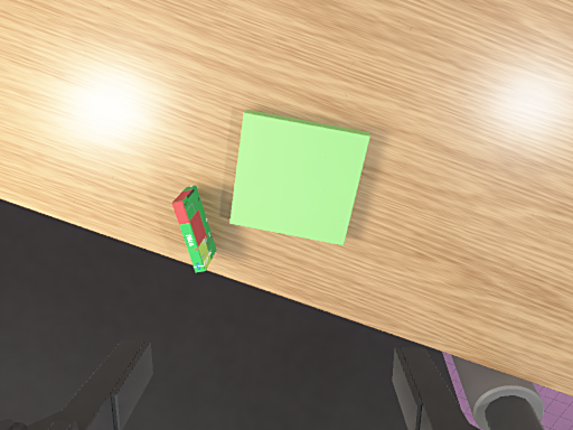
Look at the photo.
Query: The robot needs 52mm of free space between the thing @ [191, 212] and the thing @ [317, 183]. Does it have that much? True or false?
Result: False.
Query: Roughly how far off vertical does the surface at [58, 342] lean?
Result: 0 degrees.
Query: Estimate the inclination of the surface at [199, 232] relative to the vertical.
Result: 0 degrees.
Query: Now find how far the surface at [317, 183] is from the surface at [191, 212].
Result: 145mm.
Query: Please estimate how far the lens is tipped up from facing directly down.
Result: 23 degrees.
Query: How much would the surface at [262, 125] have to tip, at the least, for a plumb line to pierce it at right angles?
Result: 0 degrees.
